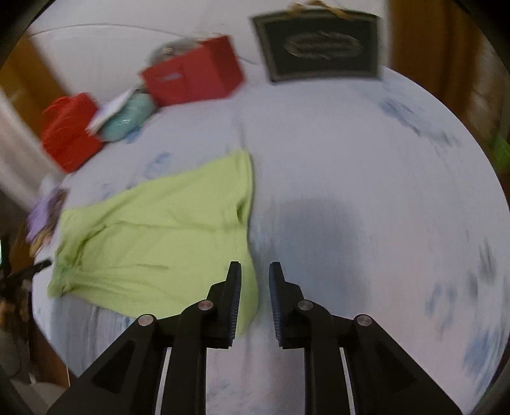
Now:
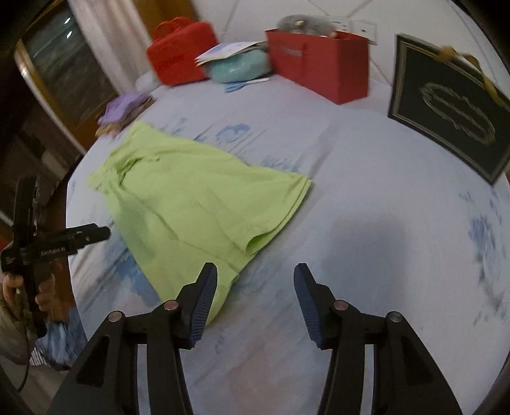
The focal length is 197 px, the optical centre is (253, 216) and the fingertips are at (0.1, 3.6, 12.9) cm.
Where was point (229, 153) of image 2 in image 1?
[168, 176]
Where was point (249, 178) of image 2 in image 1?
[198, 180]
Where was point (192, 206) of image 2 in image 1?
[164, 234]
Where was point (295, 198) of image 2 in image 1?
[247, 167]
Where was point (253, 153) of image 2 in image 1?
[187, 165]
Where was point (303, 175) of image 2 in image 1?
[238, 149]
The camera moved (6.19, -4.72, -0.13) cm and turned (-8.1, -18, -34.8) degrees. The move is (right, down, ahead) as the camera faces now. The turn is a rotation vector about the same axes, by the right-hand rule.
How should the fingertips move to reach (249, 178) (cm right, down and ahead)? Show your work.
In image 1: (198, 180)
Lens distortion: small
Corrected for the turn = (198, 180) rotated by (8.1, 18, 34.8) degrees = (296, 145)
Parallax in x = 296 - 249 = 47 px
Pixels from centre = 296 - 253 = 43 px
Depth = (focal length * move right - pixels from centre * move ahead) / parallax = (197 * 6.19 - 43 * (-0.13)) / 47 = (1219.43 - (-5.59)) / 47 = 1225.02 / 47 = 26.1 cm
Right of the camera = (x - centre x) * depth / focal length = (249 - 253) * 26.1 / 197 = -0.5 cm
Down from the camera = (y - centre y) * depth / focal length = (178 - 216) * 26.1 / 197 = -5.0 cm
Offset = (right, down, depth) - fingertips = (-0.5, -5.0, 26.1) - (0.1, 3.6, 12.9) = (-0.6, -8.6, 13.2) cm
Between the fingers? no
